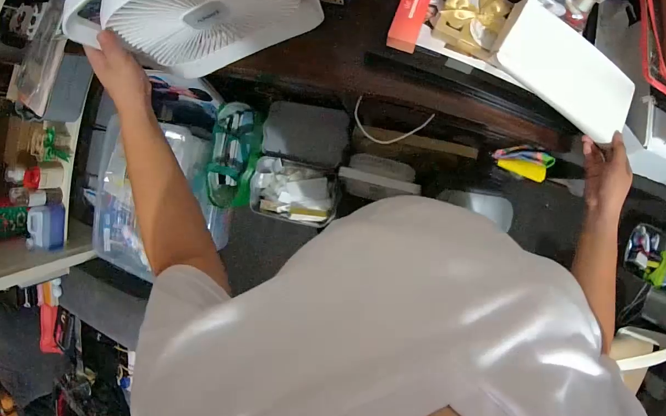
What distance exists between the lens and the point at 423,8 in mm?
392

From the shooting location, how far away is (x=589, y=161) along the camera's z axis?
373mm

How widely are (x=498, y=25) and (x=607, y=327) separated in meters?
0.444

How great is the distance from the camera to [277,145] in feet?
3.415

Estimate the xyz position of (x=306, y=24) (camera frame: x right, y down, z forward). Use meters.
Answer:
(-0.049, -0.273, 0.455)

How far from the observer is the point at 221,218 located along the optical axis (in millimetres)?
1199

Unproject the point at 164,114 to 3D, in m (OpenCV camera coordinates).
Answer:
(-0.725, -0.375, 1.258)

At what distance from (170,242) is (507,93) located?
0.499 m

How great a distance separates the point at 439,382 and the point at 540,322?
0.080 meters

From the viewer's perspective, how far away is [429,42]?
0.435 m

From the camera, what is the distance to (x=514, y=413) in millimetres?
147

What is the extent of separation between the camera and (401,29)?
0.400 m

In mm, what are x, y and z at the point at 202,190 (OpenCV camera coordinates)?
(-419, -53, 1021)

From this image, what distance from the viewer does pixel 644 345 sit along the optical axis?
0.767 meters

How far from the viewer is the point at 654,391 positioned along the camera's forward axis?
2.586 feet
